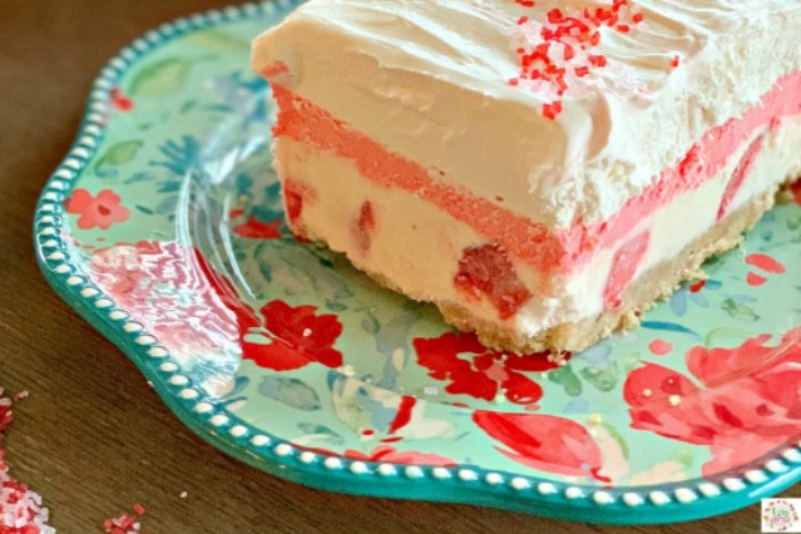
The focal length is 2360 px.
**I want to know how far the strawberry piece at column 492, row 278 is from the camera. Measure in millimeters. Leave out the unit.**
508

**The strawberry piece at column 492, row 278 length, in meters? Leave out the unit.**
0.017

